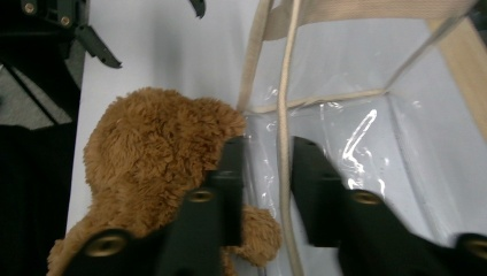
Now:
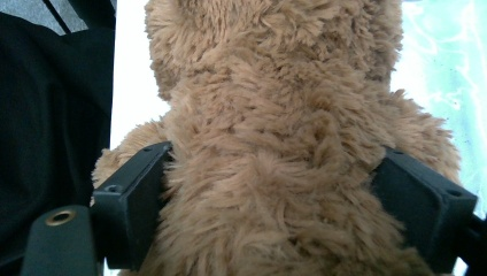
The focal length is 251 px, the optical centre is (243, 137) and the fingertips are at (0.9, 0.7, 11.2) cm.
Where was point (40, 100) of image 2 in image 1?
[18, 194]
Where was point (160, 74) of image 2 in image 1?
[91, 186]
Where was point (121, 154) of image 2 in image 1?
[65, 244]
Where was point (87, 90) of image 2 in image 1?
[55, 177]
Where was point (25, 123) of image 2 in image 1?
[5, 213]
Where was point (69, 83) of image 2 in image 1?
[42, 175]
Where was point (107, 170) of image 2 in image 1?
[55, 256]
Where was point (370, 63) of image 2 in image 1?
[201, 178]
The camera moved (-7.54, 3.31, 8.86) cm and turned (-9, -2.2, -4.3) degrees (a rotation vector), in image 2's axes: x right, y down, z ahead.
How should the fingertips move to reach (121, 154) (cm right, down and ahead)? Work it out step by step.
Same point in image 1: (65, 244)
Lens distortion: small, but there's too little parallax to triangulate reliably
Estimated depth ≈ 10.8 cm
Right of the camera = (x − centre x) × depth / focal length = (121 − 243) × 10.8 / 251 = -5.2 cm
Down from the camera = (y − centre y) × depth / focal length = (154 − 137) × 10.8 / 251 = 0.7 cm
From the fingertips = (right, down, depth) − fingertips = (-5.2, 0.7, 10.8) − (0.9, 0.7, 11.2) = (-6.1, 0.0, -0.4) cm
Is that point where the fingertips would close? no
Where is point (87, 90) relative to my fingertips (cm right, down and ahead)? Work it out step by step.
Same point in image 1: (55, 177)
Lens distortion: small
Without the rotation = (55, 177) rotated by (9, 2.2, 4.3) degrees = (70, 123)
Shift in y = 123 − 90 = 33 px
Pixels from centre = 123 − 137 = -14 px
Depth = (focal length × move down − pixels from centre × move ahead) / shift = (251 × 3.31 − (-14) × 8.86) / 33 = (830.81 − (-124.04)) / 33 = 954.85 / 33 = 28.9 cm
Right of the camera ≈ -18.1 cm
Down from the camera ≈ -5.5 cm
From the fingertips = (right, down, depth) − fingertips = (-18.1, -5.5, 28.9) − (0.9, 0.7, 11.2) = (-19.0, -6.2, 17.7) cm
Is that point where the fingertips would close? no
